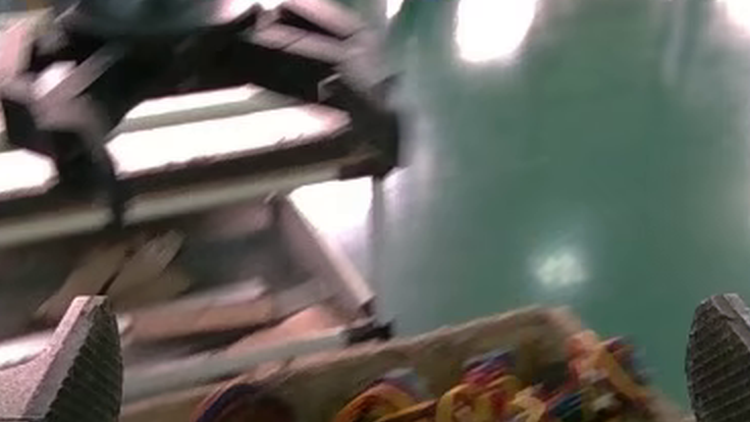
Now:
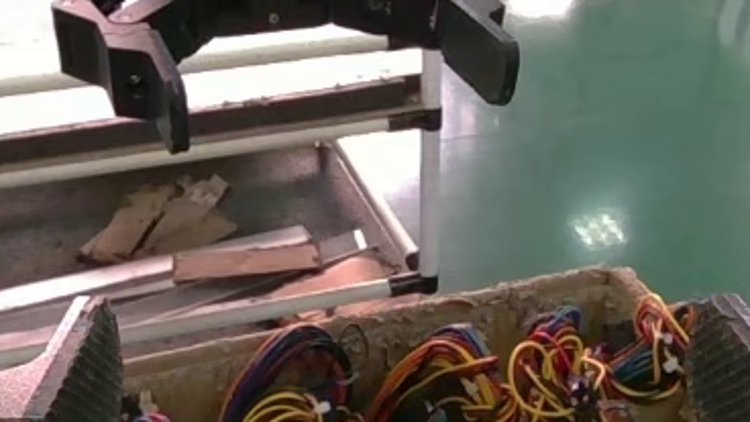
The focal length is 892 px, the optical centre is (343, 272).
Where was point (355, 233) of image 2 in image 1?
[309, 284]
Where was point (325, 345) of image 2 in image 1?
[266, 399]
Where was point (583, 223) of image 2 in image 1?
[540, 263]
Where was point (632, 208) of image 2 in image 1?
[588, 247]
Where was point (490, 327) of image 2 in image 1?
[429, 372]
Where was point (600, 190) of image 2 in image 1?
[555, 231]
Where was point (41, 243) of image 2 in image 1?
out of view
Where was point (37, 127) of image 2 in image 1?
out of view
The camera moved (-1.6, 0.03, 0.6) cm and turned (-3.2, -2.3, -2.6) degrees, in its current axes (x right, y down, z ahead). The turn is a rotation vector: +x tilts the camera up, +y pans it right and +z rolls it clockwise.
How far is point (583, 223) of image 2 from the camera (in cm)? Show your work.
Match in image 1: (540, 263)
Lens distortion: small
With the camera's turn undone = (540, 263) rotated by (3.2, 2.3, 2.6) degrees = (580, 223)
Shift in x = 580 - 583 = -3 px, too small to triangulate
Depth by eye ≈ 259.4 cm
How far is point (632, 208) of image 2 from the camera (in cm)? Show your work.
Match in image 1: (588, 247)
Lens distortion: small
With the camera's turn undone = (588, 247) rotated by (3.2, 2.3, 2.6) degrees = (630, 209)
Shift in x = 630 - 632 = -2 px, too small to triangulate
Depth by eye ≈ 265.3 cm
